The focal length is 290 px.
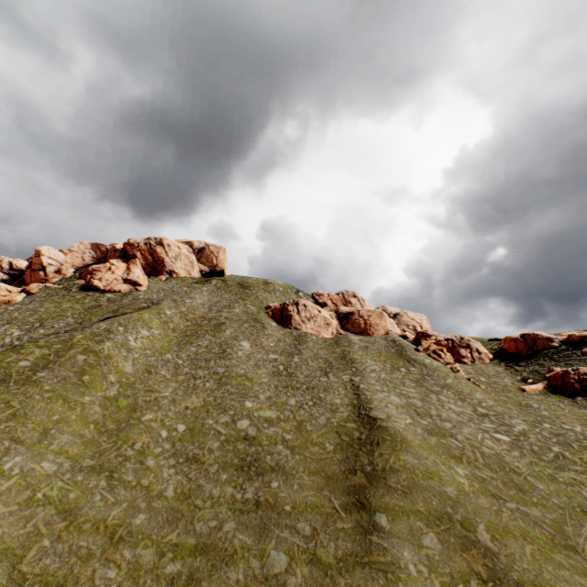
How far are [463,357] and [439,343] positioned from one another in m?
4.23

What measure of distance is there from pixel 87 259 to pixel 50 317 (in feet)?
93.9

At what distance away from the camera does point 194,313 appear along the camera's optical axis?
184 ft

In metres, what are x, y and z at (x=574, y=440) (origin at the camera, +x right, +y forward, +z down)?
(26.55, 27.72, 13.90)

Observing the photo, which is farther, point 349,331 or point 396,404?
point 349,331

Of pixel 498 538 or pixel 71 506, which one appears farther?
pixel 71 506

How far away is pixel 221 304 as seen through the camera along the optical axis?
63312mm

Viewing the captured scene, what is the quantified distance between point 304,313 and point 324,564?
150ft

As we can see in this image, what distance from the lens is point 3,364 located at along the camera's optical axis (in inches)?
1113

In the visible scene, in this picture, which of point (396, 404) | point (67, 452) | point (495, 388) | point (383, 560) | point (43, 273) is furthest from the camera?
point (43, 273)

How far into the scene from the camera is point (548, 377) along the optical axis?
134 ft

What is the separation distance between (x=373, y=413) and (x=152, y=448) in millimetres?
20180

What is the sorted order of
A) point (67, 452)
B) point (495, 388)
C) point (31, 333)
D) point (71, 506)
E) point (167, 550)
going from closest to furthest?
point (167, 550), point (71, 506), point (67, 452), point (495, 388), point (31, 333)

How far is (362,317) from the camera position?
57906mm

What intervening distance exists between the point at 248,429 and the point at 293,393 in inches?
322

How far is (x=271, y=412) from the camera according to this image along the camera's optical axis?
99.0 feet

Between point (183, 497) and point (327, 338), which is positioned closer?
point (183, 497)

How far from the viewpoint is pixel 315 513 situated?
18656mm

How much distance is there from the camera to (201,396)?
32.1 metres

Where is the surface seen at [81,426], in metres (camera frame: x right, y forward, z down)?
(-17.69, 24.45, 11.04)

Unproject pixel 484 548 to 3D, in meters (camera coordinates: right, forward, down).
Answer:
(10.72, 16.45, 14.27)

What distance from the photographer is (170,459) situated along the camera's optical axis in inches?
922

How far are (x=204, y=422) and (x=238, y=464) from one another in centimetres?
657
